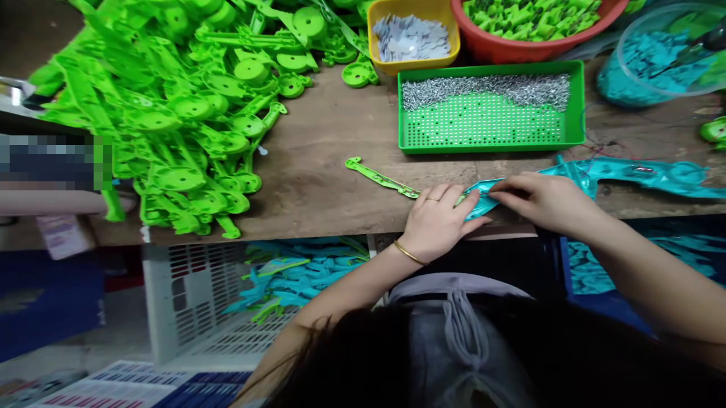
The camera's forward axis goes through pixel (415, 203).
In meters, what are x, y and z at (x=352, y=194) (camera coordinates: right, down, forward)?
(-0.101, -0.020, 0.292)

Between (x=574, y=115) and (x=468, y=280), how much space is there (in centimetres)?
35.0

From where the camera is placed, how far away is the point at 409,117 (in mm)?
277

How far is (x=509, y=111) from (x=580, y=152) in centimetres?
13.3

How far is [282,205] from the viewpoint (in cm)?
30.3

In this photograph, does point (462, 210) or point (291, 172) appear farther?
point (291, 172)

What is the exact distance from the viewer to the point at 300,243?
2.670ft

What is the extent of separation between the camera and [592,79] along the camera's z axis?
265 mm

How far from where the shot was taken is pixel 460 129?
27.2 cm

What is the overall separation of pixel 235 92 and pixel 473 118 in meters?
0.358

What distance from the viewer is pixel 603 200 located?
27.1 cm

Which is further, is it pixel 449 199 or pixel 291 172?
pixel 291 172

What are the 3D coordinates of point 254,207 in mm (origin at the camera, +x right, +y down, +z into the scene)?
(-271, 7, 309)

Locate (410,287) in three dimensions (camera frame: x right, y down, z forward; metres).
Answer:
(-0.009, 0.205, 0.341)

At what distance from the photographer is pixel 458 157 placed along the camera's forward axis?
282 millimetres

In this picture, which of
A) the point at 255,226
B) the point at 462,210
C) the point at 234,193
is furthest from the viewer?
the point at 255,226

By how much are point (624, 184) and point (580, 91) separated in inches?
7.22

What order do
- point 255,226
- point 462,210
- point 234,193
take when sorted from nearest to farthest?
point 462,210 < point 234,193 < point 255,226

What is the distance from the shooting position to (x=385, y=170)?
291 millimetres

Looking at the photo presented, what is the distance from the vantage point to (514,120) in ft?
0.880

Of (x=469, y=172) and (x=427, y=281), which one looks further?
(x=427, y=281)

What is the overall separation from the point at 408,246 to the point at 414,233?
22mm

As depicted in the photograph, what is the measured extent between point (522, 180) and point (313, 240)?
2.829ft
